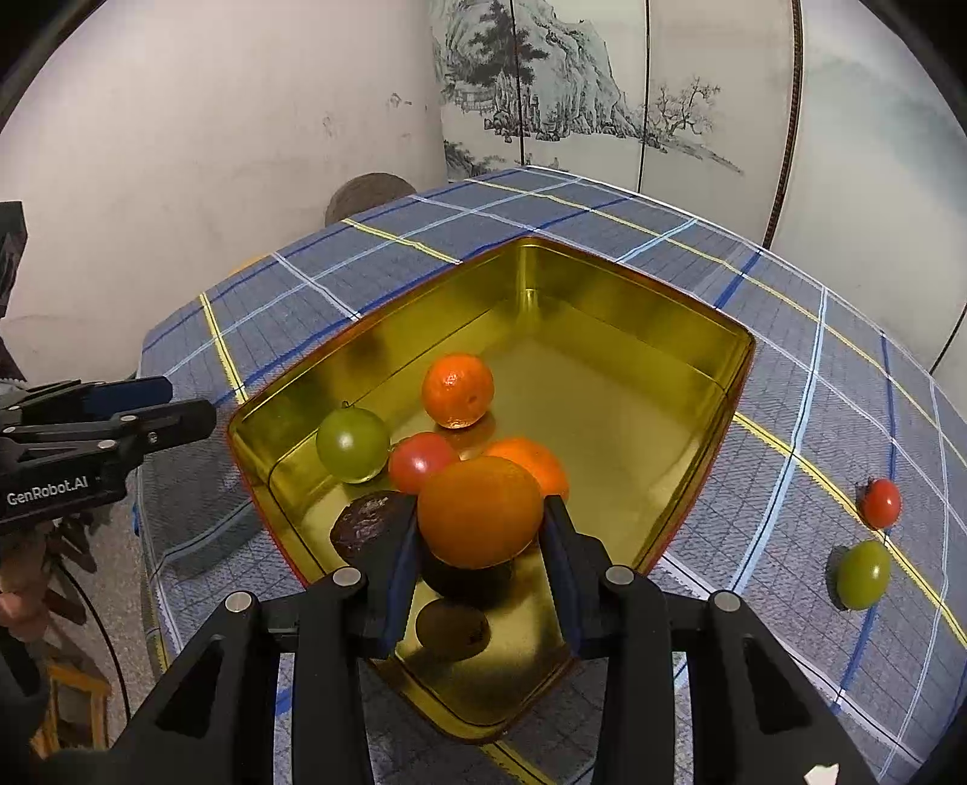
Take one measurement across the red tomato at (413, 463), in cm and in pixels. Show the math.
Physical size ≈ 3.0 cm
Opposite edges: (392, 482), (442, 438)
Apparent size = √((442 - 392)² + (482 - 438)²) = 67 px
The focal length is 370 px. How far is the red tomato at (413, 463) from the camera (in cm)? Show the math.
Depth = focal length · physical size / apparent size = 370 · 3.0 / 67 = 16.6 cm
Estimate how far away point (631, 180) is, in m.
0.909
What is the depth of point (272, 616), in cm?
6.5
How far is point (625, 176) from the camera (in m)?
0.917
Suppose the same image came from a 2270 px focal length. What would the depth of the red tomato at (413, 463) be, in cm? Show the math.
Depth = focal length · physical size / apparent size = 2270 · 3.0 / 67 = 101.6 cm
